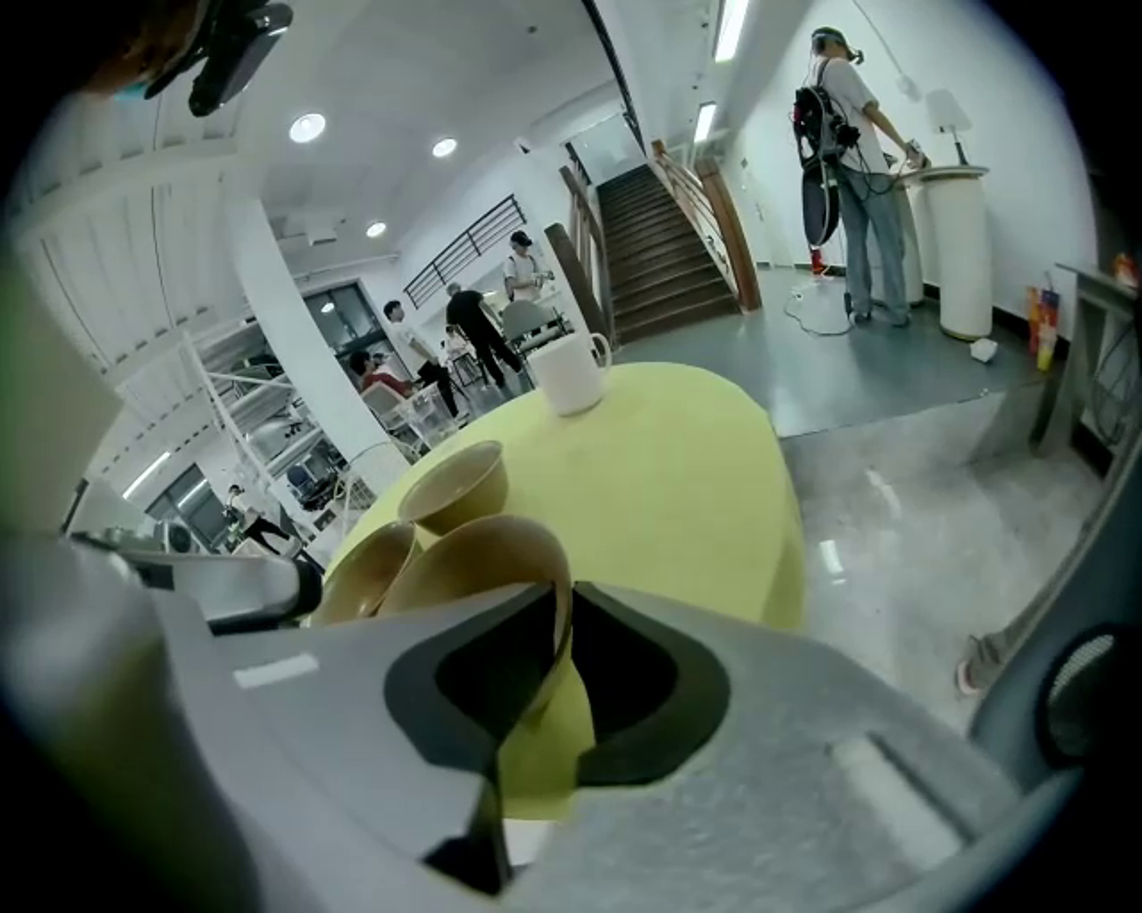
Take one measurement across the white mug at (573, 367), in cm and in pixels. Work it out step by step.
Physical span ≈ 9.2 cm
Endpoints: (562, 339), (590, 407)
Span in the image = √((590 - 562)² + (407 - 339)²) = 74 px
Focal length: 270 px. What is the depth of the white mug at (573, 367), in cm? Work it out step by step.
Distance from the camera = focal length · physical span / span in the image = 270 · 9.2 / 74 = 33.6 cm
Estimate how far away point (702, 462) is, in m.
0.18
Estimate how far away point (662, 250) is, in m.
2.54
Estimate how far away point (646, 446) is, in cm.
23.4
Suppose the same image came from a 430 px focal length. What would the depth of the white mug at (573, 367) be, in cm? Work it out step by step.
Distance from the camera = focal length · physical span / span in the image = 430 · 9.2 / 74 = 53.5 cm
